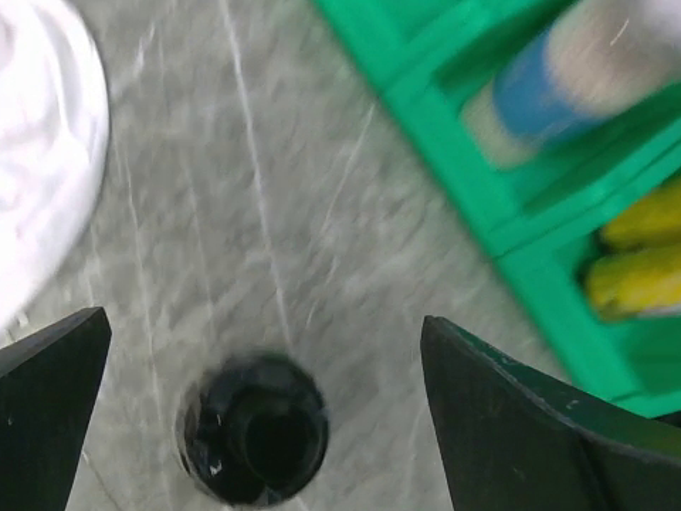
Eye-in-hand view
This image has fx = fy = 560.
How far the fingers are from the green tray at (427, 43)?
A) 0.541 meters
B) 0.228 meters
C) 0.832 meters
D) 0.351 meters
B
